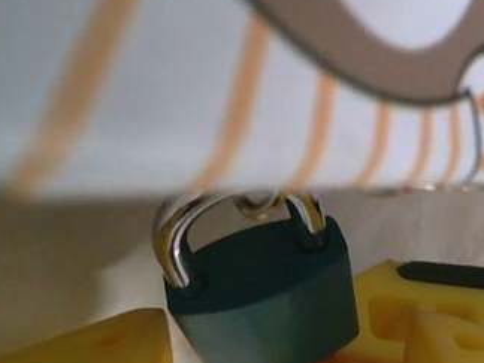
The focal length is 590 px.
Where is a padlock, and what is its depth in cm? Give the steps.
Pixel: (260, 301)
Edge pixels: (168, 301), (350, 267)
Apparent size = sqrt((350 - 168)^2 + (301 - 267)^2) = 185 px
Physical size: about 2.7 cm
Depth = focal length * physical size / apparent size = 590 * 2.7 / 185 = 8.6 cm
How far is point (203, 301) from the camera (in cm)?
8.5
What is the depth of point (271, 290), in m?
0.083
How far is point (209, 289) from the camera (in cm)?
8.6
